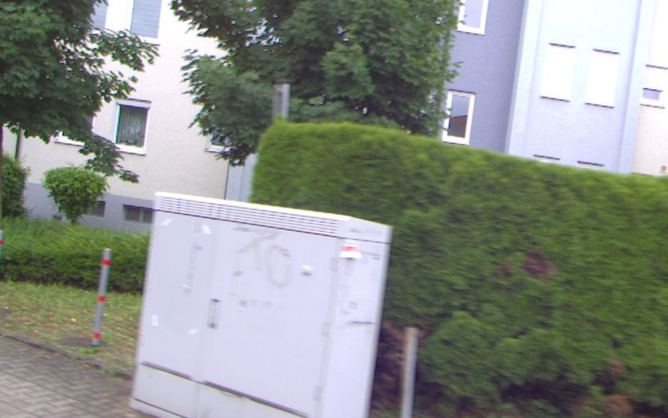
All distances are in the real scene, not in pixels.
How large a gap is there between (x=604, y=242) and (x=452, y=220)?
1093mm

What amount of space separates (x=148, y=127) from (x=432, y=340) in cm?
1530

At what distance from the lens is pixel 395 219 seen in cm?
472

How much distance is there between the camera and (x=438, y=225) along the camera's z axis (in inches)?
183

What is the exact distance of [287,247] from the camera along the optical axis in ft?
14.2

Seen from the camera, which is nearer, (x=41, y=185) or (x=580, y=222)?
(x=580, y=222)

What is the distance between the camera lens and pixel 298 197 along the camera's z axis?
5.09 m

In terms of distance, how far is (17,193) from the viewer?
16403mm

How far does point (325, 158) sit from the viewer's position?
16.1ft

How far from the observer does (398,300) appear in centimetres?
475

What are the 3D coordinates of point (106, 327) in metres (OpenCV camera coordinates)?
(-2.50, 1.28, 7.92)

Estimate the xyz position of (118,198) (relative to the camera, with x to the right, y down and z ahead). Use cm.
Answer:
(-548, -22, 1866)

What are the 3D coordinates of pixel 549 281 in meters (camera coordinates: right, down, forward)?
(1.50, 0.48, 4.66)

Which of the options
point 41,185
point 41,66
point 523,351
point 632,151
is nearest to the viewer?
point 523,351

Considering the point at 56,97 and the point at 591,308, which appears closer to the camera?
the point at 591,308

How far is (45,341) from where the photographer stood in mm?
7039

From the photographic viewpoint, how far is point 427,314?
4750mm

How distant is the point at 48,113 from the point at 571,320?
32.4 ft

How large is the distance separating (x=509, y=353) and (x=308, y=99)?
7026mm

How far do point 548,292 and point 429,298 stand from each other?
2.70ft

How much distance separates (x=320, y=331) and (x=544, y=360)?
1678mm

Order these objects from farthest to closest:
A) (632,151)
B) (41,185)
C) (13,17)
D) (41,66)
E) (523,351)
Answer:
(41,185) > (632,151) > (41,66) > (13,17) > (523,351)

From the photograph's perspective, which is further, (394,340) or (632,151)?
(632,151)
